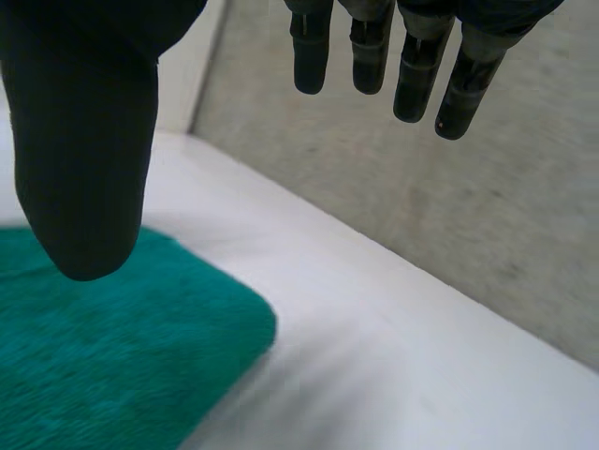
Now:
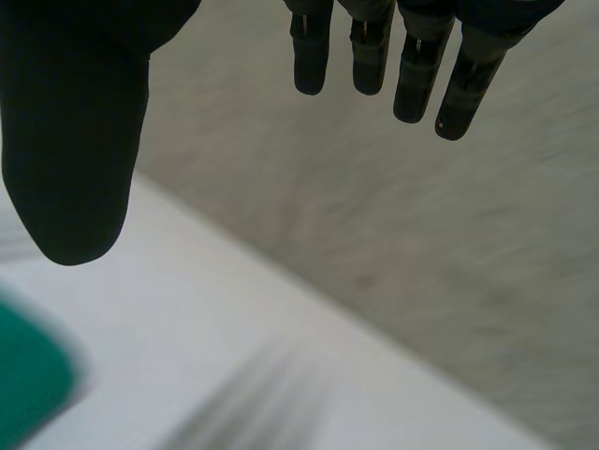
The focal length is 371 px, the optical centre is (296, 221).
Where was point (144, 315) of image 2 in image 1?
[293, 292]
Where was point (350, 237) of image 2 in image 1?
[489, 224]
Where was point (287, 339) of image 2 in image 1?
[433, 327]
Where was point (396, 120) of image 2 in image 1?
[544, 90]
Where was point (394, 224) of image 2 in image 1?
[544, 207]
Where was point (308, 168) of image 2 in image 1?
[438, 152]
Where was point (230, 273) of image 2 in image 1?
[362, 260]
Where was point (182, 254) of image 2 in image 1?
[314, 241]
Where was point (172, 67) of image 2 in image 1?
[292, 67]
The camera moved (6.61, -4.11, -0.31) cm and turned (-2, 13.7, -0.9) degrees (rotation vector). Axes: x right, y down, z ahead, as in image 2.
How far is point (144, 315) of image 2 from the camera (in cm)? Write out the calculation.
Match in image 1: (293, 292)
Lens distortion: small
Corrected for the turn = (293, 292) rotated by (2, -13.7, 0.9) degrees = (202, 280)
Shift in x = 202 - 144 = 58 px
Pixels from centre = 202 - 296 = -94 px
Depth = (focal length · move right - pixels from centre · move ahead) / shift = (371 · 6.61 - (-94) · (-0.31)) / 58 = (2452.31 - 29.14) / 58 = 2423.17 / 58 = 41.8 cm
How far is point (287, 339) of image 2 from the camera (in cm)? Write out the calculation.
Match in image 1: (433, 327)
Lens distortion: small
Corrected for the turn = (433, 327) rotated by (2, -13.7, 0.9) degrees = (337, 309)
Shift in x = 337 - 287 = 50 px
Pixels from centre = 337 - 296 = 41 px
Depth = (focal length · move right - pixels from centre · move ahead) / shift = (371 · 6.61 - 41 · (-0.31)) / 50 = (2452.31 - (-12.71)) / 50 = 2465.02 / 50 = 49.3 cm
